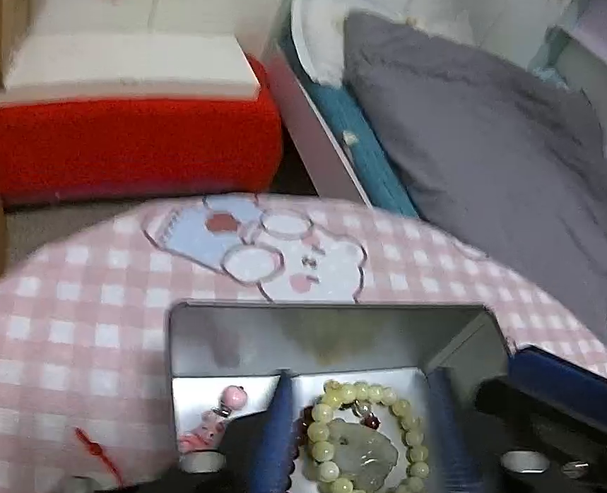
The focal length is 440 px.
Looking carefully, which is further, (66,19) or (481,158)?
(66,19)

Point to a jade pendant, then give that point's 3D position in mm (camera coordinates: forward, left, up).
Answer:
[364, 450], at (181, -26, -92)

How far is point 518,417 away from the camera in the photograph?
0.352 ft

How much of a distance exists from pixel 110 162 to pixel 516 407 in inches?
42.04

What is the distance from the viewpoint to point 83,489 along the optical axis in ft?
0.22

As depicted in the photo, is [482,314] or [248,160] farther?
[248,160]

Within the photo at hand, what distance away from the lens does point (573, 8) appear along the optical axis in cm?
138.0

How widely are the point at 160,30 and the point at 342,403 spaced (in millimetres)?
1244

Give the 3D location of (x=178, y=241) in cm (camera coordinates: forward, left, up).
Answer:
(24.3, 7.2, 0.4)

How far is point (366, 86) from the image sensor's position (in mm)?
989

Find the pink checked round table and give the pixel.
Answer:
[29,344]

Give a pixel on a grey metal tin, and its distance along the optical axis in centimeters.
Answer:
(333,340), 18.5 centimeters

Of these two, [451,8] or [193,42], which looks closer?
[193,42]

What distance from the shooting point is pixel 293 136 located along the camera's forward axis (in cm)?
113.6

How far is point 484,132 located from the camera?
38.53 inches

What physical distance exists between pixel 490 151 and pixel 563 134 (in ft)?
1.63

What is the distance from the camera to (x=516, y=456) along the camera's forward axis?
7.2cm

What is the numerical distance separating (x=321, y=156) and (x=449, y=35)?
0.79 m

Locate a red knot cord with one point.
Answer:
(96,453)

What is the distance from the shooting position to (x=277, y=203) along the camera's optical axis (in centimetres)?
28.8

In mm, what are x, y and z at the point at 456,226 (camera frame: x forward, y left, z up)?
(742, -269, 38)
